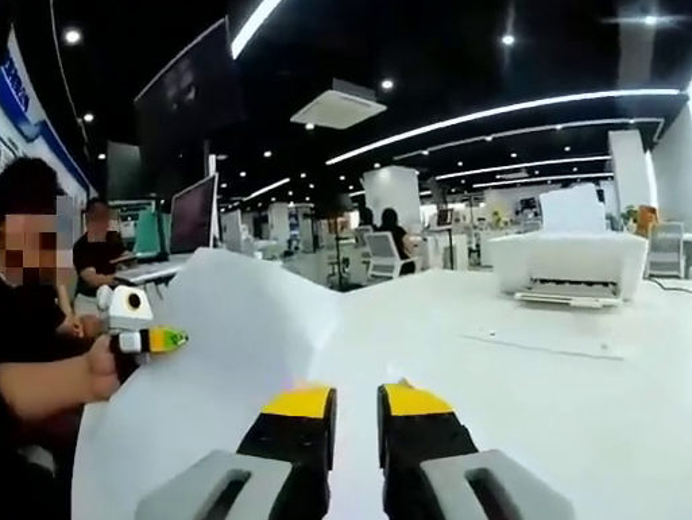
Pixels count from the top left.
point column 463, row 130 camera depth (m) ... 4.54
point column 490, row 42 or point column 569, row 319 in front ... point column 569, row 319
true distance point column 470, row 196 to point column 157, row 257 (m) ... 5.42
